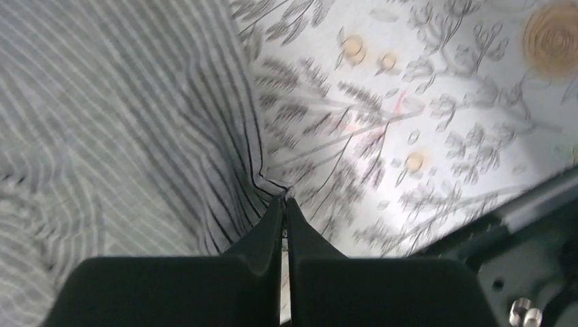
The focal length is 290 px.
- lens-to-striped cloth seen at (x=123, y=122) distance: 15.2 cm
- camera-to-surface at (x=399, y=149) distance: 15.7 cm
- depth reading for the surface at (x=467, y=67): 15.1 cm
